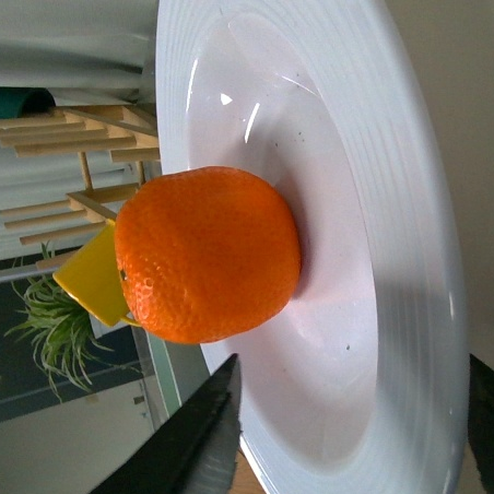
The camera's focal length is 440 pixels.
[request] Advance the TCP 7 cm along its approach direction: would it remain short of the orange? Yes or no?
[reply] no
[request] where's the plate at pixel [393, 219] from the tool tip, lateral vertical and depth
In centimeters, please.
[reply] Move the gripper 0.7 cm to the right, 3.9 cm up and 0.5 cm back.
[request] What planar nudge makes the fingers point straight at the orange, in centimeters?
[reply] 3.9 cm to the left and 0.3 cm up.
